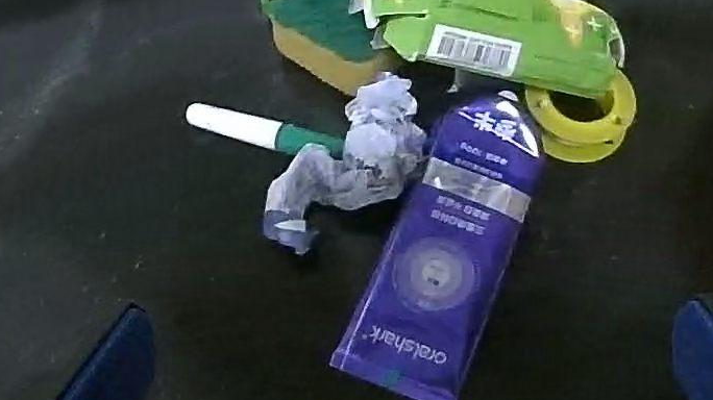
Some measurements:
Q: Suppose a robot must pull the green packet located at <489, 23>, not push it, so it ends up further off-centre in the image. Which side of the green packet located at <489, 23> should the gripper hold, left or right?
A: right
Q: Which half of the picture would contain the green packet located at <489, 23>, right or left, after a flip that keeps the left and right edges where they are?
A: right
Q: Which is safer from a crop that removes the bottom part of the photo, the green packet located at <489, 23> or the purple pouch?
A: the green packet
